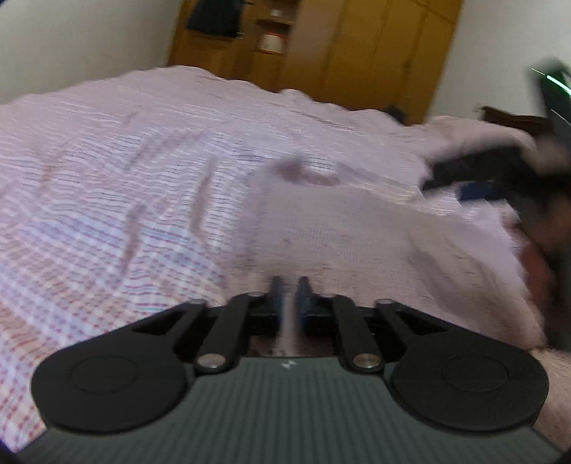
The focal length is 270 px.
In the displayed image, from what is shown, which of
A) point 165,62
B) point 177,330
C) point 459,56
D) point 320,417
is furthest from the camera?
point 165,62

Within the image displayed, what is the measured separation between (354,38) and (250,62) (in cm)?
118.7

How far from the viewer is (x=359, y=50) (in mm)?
2243

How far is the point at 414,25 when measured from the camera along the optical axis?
2058 millimetres

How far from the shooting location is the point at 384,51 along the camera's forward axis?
7.362 ft

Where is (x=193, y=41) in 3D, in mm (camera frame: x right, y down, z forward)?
(-1279, -2448, 2658)

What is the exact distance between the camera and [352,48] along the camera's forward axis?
2228mm

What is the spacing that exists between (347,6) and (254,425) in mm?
3098

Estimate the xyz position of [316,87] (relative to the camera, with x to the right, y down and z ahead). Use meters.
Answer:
(0.263, -1.465, 2.461)

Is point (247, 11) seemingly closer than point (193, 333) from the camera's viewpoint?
No

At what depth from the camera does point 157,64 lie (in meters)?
2.653

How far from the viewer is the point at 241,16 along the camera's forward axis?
2.457 m

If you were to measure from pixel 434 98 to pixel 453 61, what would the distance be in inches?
20.99

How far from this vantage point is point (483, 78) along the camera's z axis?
168.4 centimetres

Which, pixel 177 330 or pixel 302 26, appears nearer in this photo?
pixel 177 330

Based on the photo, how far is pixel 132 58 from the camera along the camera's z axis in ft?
6.951

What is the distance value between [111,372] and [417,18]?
3.431 metres
